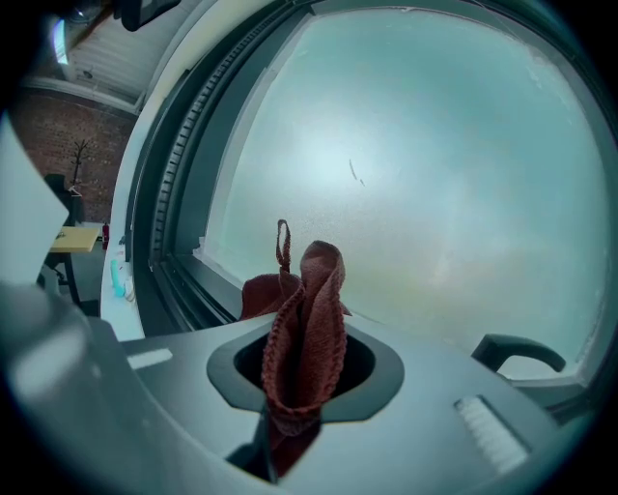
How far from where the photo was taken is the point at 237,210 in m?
0.193

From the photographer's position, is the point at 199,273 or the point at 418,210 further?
the point at 199,273

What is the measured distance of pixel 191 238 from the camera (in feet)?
0.683

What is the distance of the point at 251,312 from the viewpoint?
0.118m

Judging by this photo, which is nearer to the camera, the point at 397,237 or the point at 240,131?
the point at 397,237

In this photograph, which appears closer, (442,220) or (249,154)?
(442,220)

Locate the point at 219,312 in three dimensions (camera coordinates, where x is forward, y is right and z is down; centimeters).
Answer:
(12.0, -8.5, 6.9)

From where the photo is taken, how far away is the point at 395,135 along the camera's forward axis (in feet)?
0.362

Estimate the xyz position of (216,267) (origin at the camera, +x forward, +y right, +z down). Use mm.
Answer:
(203, -141, 40)

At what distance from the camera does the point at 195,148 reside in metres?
0.169

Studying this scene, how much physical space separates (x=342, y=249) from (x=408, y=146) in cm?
11.7

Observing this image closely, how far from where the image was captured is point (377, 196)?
4.66 inches

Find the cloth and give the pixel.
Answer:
(304, 324)

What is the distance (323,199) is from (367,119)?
10.2 cm

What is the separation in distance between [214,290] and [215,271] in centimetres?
5.6

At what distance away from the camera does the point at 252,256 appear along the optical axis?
177mm

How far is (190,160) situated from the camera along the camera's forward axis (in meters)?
0.171

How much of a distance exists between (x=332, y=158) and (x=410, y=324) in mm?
173
